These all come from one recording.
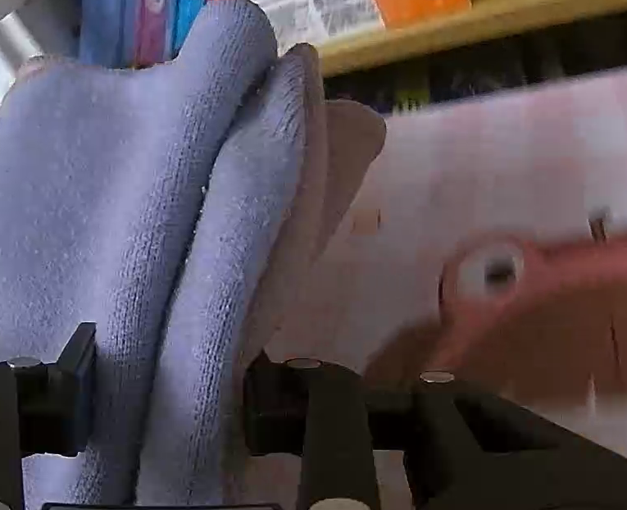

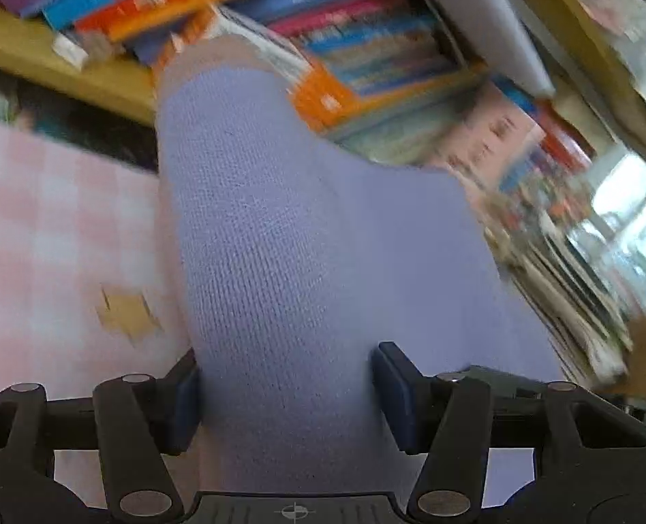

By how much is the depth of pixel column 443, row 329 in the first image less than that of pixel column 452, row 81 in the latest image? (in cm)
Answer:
26.3 centimetres
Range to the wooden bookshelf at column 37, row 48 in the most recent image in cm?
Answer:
about 29.7 centimetres
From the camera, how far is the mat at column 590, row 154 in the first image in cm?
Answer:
about 27.2 centimetres
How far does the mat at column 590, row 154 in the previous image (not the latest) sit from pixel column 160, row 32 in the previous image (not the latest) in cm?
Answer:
about 35.5 centimetres
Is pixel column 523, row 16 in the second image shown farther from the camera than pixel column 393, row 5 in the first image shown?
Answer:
yes
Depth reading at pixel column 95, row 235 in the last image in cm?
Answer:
about 27.4 centimetres
